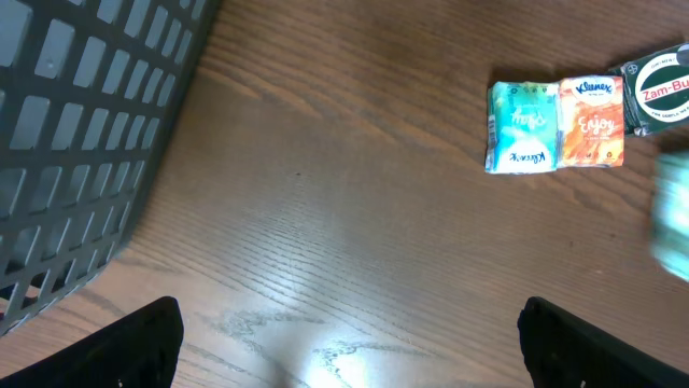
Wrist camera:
The distance from the fingertips to the grey basket at pixel (87,128) is 0.193 meters.
From the hand's current position, the orange tissue pack at pixel (591,122) is to the right.
The lateral move that lines the hand up with the teal tissue pack at pixel (523,127) is 0.143 meters right.
